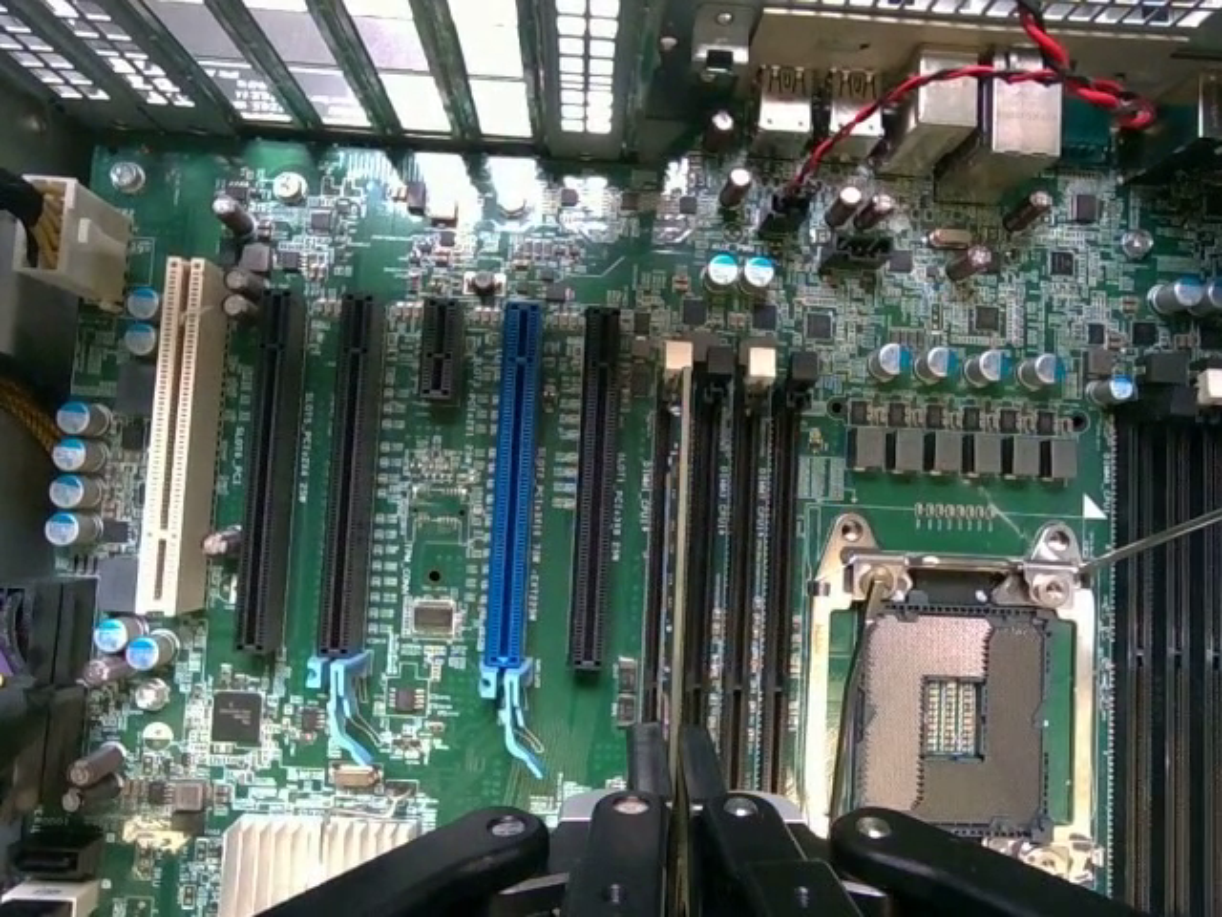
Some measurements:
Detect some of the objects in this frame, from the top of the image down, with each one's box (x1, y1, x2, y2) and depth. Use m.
1. silver cylindrical capacitor: [718, 166, 752, 208]; 0.190 m
2. white power connector: [11, 176, 132, 308]; 0.178 m
3. silver cylindrical capacitor: [823, 185, 863, 229]; 0.190 m
4. silver cylindrical capacitor: [1002, 189, 1054, 233]; 0.192 m
5. silver cylindrical capacitor: [853, 193, 895, 231]; 0.190 m
6. silver cylindrical capacitor: [212, 195, 256, 239]; 0.185 m
7. silver cylindrical capacitor: [945, 245, 995, 283]; 0.191 m
8. white PCI slot: [136, 258, 227, 615]; 0.177 m
9. silver cylindrical capacitor: [1148, 277, 1205, 315]; 0.196 m
10. black expansion slot: [235, 290, 306, 655]; 0.187 m
11. black expansion slot: [317, 294, 386, 657]; 0.191 m
12. blue expansion slot: [479, 302, 542, 778]; 0.180 m
13. black expansion slot: [569, 308, 621, 672]; 0.191 m
14. silver cylindrical capacitor: [867, 342, 907, 382]; 0.193 m
15. silver cylindrical capacitor: [913, 346, 953, 384]; 0.193 m
16. silver cylindrical capacitor: [964, 350, 1006, 388]; 0.193 m
17. silver cylindrical capacitor: [1016, 353, 1060, 392]; 0.194 m
18. silver cylindrical capacitor: [55, 401, 113, 437]; 0.183 m
19. silver cylindrical capacitor: [52, 437, 109, 474]; 0.182 m
20. silver cylindrical capacitor: [67, 741, 126, 787]; 0.182 m

